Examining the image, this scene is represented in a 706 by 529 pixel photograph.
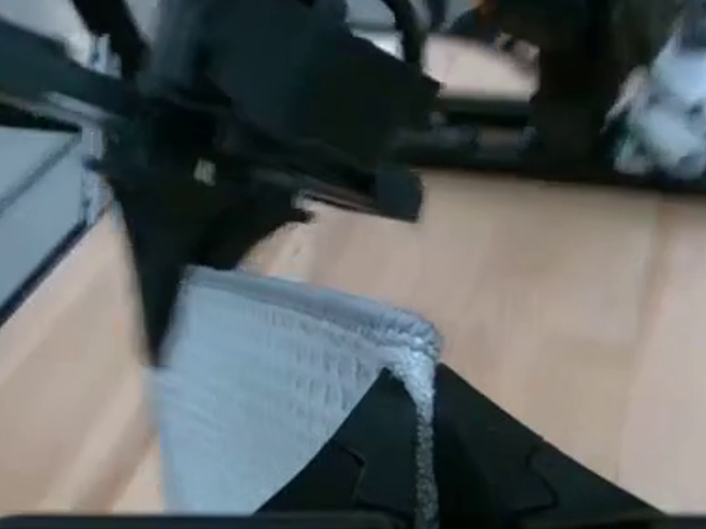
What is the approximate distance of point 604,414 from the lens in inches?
12.01

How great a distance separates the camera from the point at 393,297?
390 millimetres

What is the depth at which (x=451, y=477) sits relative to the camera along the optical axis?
7.7cm

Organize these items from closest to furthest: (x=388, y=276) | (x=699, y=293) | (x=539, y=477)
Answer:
(x=539, y=477), (x=699, y=293), (x=388, y=276)

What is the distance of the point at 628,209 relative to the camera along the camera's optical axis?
398 mm

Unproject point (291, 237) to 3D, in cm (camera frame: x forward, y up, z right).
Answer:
(45.3, 2.0, -4.6)

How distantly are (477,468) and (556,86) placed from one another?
1.163 feet

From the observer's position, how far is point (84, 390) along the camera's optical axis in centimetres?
39.2

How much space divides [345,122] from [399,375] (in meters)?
0.091

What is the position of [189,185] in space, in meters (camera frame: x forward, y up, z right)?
(0.206, 0.027, -0.056)

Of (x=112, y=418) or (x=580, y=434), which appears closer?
(x=580, y=434)

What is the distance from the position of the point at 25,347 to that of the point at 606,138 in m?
0.430

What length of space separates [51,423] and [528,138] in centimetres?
37.7

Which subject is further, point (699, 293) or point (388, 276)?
point (388, 276)

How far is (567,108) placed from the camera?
0.383 m

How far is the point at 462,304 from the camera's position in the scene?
1.230ft

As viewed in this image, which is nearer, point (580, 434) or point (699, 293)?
point (580, 434)

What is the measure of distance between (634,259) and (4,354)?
43.5 cm

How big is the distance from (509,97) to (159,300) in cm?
36.7

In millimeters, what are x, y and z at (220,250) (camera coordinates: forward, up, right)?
(219, 5, -48)

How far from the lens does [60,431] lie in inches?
14.64

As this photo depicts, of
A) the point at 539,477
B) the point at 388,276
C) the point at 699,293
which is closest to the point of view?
the point at 539,477

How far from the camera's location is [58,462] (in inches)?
14.04
